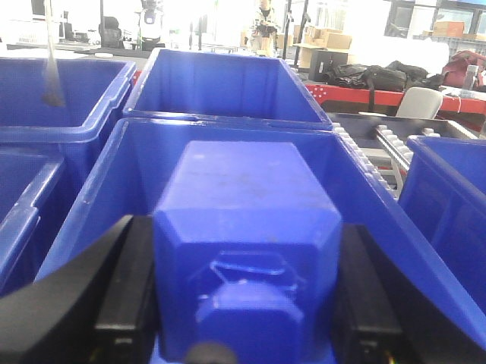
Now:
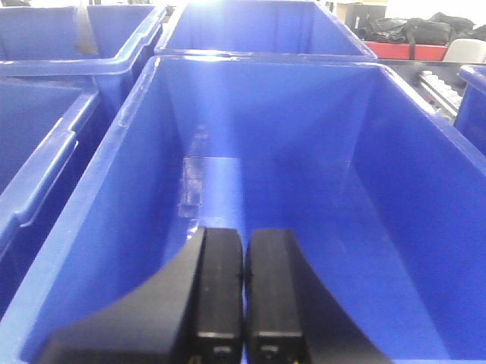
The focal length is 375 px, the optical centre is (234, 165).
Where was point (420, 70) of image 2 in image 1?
[376, 124]
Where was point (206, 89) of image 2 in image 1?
[173, 151]
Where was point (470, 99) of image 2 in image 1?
[416, 166]
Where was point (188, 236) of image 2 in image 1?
hidden
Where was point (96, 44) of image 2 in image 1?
[64, 97]
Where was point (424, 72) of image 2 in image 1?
[379, 126]
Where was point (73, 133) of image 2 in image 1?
[35, 209]
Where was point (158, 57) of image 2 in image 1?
[126, 120]
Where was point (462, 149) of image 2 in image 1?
[405, 227]
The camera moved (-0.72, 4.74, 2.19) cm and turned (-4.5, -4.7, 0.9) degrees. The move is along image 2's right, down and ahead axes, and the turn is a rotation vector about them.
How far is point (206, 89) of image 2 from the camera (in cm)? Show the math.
Match in image 1: (173, 151)
Lens distortion: small
Without the rotation = (173, 151) rotated by (4.5, 4.7, -0.9) degrees = (204, 122)
Parallax in y = 122 - 89 = 33 px
Pixels from centre = 122 - 165 = -43 px
Depth = (focal length * move down - pixels from centre * move ahead) / parallax = (375 * 4.74 - (-43) * 2.19) / 33 = (1777.5 - (-94.17)) / 33 = 1871.67 / 33 = 56.7 cm
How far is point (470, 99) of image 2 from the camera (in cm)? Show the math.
Match in image 1: (416, 166)
Lens distortion: small
Without the rotation = (416, 166) rotated by (4.5, 4.7, -0.9) degrees = (456, 133)
Parallax in y = 133 - 99 = 34 px
Pixels from centre = 133 - 165 = -32 px
Depth = (focal length * move down - pixels from centre * move ahead) / parallax = (375 * 4.74 - (-32) * 2.19) / 34 = (1777.5 - (-70.08)) / 34 = 1847.58 / 34 = 54.3 cm
